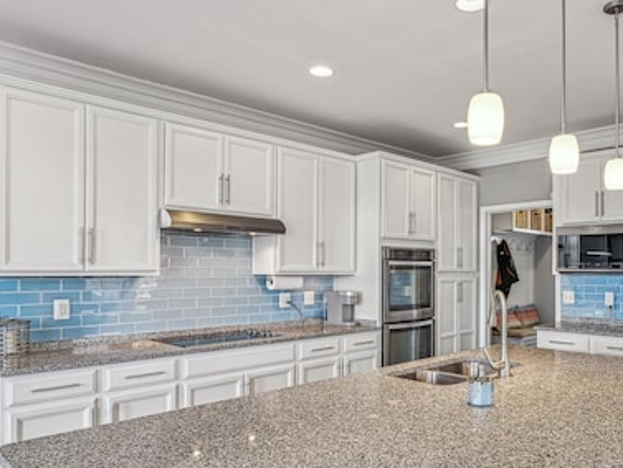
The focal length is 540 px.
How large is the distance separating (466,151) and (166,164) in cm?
306

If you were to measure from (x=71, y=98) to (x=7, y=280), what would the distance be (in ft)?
3.43

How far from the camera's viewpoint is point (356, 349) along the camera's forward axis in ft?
13.1

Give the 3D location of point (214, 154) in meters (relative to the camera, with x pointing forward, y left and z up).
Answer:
(3.66, 0.61, 0.50)

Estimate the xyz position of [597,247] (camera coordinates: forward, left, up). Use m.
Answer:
(3.95, -2.22, -0.10)

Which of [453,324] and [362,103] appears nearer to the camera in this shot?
[362,103]

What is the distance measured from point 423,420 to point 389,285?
8.87 feet

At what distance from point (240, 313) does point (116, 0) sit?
2.19 metres

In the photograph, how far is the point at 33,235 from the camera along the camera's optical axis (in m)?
2.99

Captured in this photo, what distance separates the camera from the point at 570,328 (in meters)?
4.01

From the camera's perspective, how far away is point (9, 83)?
9.75ft

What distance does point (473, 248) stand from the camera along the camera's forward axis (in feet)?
16.9

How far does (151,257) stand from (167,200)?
1.16 ft

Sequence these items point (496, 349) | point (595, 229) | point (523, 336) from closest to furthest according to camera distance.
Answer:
point (496, 349) < point (595, 229) < point (523, 336)

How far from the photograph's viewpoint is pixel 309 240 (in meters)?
4.15

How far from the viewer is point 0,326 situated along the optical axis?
3010 mm

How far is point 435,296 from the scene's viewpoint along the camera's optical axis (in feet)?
15.2

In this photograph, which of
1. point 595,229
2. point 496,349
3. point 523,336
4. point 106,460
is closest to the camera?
point 106,460

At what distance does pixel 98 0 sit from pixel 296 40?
36.7 inches

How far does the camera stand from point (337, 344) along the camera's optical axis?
12.8 ft

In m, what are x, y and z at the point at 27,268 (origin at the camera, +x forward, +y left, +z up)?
(2.96, 1.43, -0.19)

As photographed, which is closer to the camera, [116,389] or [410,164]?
[116,389]
